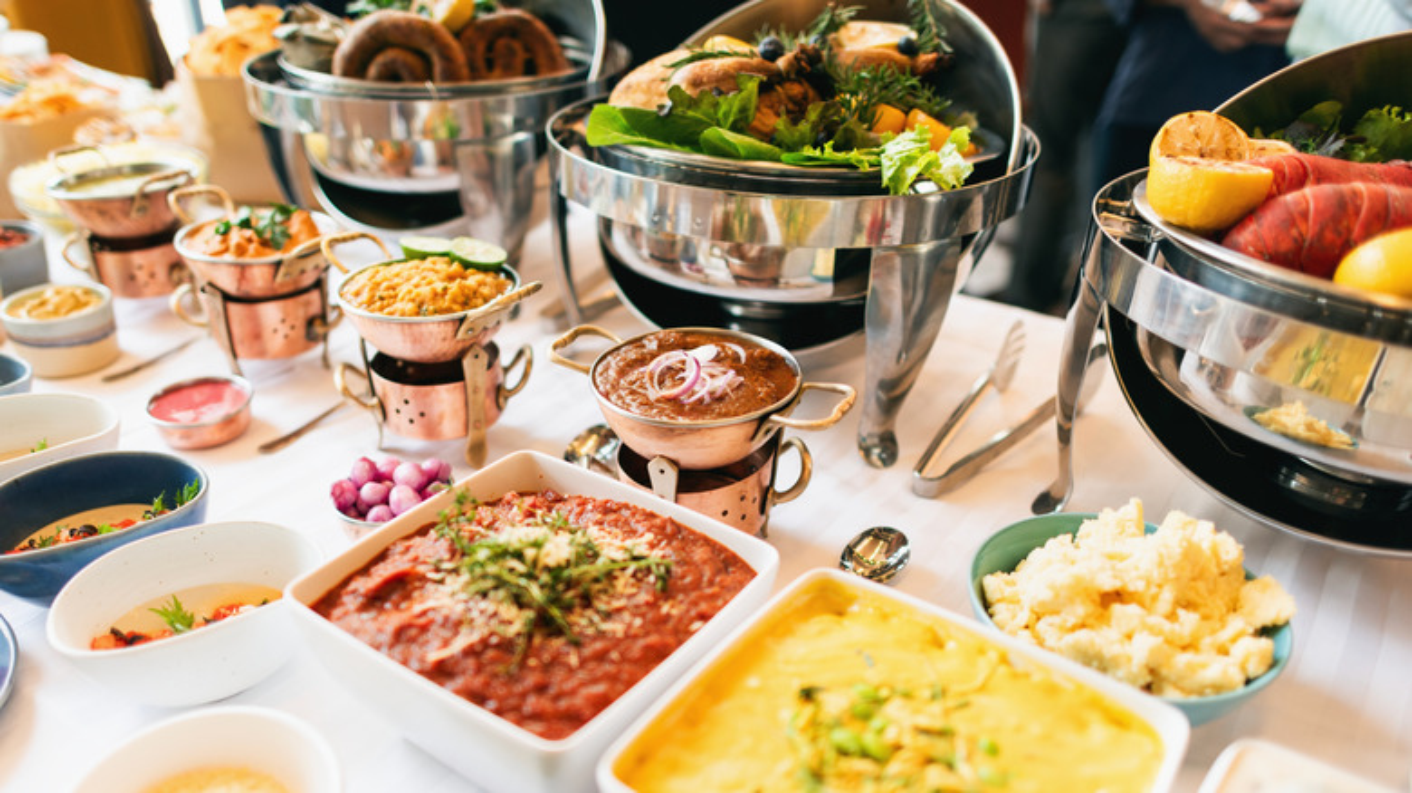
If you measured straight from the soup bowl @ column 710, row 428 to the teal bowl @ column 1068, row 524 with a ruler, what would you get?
Approximately 208 millimeters.
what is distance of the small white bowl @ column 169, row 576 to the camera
Close to 615 millimeters.
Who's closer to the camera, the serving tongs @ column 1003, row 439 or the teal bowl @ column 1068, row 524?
The teal bowl is nearer.
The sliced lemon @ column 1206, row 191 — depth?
619 millimeters from the camera.
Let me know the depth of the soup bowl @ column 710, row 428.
Maybe 644 millimeters.
